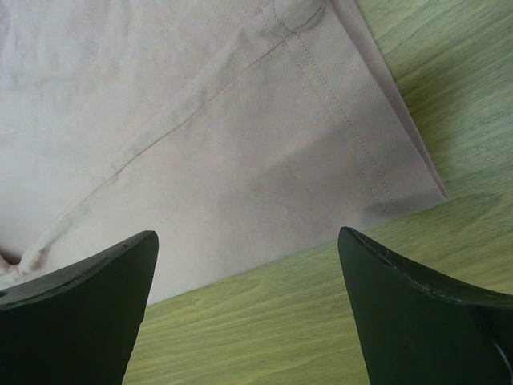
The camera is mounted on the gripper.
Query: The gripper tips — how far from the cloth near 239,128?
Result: 2.6 inches
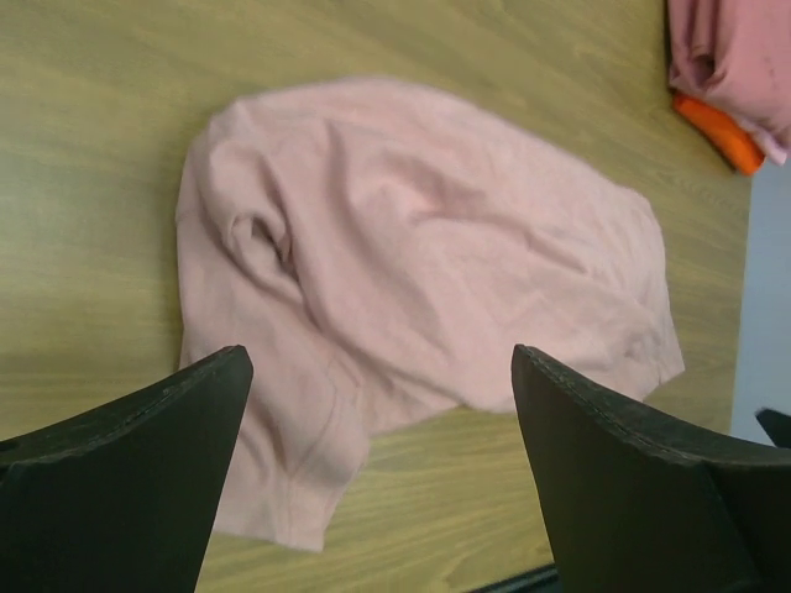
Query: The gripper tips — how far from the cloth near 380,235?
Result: 5.6 inches
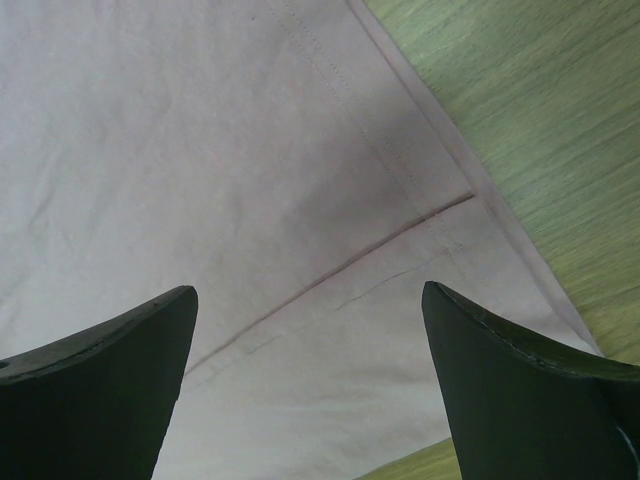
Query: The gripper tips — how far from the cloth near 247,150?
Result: 3.3 inches
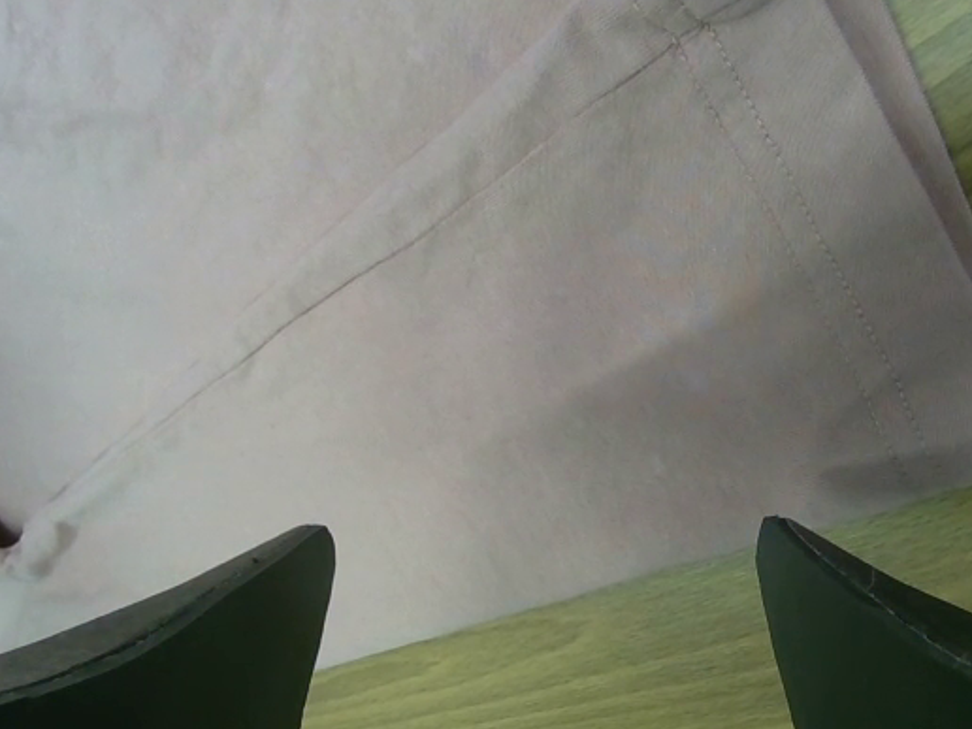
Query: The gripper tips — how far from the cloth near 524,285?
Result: 2.6 inches
